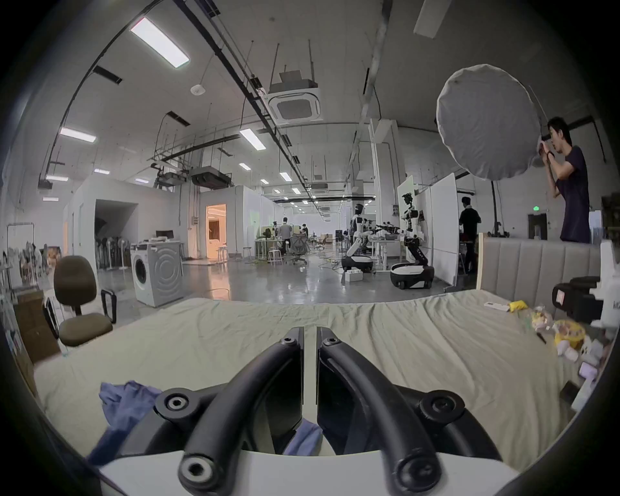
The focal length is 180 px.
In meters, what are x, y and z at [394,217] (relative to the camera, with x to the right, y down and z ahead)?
(2.793, -1.023, 5.621)

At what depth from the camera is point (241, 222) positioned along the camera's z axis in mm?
6853

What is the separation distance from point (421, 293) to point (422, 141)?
687.8cm

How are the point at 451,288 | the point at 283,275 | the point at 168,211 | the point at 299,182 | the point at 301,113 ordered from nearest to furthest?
the point at 451,288 < the point at 301,113 < the point at 283,275 < the point at 168,211 < the point at 299,182

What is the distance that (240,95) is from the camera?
3.776 metres

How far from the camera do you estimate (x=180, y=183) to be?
20.143ft

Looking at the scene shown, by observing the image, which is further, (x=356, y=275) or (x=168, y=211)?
(x=168, y=211)

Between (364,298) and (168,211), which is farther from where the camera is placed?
(168,211)

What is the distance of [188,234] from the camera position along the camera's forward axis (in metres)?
6.359

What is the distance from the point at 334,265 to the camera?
5.016 metres

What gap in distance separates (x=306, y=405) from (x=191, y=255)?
7760 mm

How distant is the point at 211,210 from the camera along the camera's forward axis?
708.7 centimetres

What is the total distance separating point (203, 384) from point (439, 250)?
3.579 metres

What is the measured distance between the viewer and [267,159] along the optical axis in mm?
7006

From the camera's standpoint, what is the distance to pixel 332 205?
7.332 meters

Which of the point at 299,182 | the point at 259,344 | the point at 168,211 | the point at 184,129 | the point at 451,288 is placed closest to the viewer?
the point at 259,344

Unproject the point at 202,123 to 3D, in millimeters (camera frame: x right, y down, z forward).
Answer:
(-3714, -4328, 4653)

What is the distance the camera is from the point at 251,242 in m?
7.225

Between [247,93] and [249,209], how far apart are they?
500.1cm

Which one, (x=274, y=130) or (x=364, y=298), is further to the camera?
(x=274, y=130)

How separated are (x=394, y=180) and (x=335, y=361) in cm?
665.5

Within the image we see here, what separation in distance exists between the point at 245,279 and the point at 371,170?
6180 mm

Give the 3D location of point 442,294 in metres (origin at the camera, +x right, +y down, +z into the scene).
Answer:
(0.834, 0.291, 0.940)
